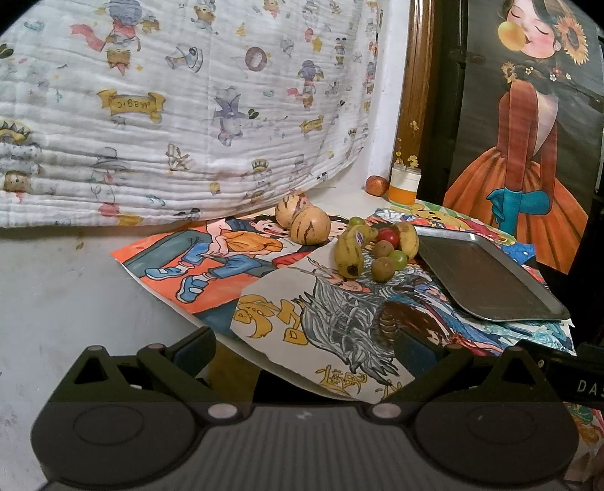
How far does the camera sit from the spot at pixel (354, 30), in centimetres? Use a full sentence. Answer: From the viewpoint of this photo, the spot at pixel (354, 30) is 41.6 cm away.
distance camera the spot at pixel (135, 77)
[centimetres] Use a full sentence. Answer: From where the picture was taken, the spot at pixel (135, 77) is about 18.3 cm away.
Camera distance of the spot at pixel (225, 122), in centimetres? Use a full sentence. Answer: The range from the camera to the spot at pixel (225, 122) is 29.6 cm.
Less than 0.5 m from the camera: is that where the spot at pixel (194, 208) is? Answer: yes
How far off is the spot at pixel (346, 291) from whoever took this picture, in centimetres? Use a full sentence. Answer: From the lens, the spot at pixel (346, 291) is about 26.8 cm away.
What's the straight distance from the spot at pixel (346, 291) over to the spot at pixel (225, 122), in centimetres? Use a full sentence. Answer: The direct distance between the spot at pixel (346, 291) and the spot at pixel (225, 122) works out to 23.9 cm.
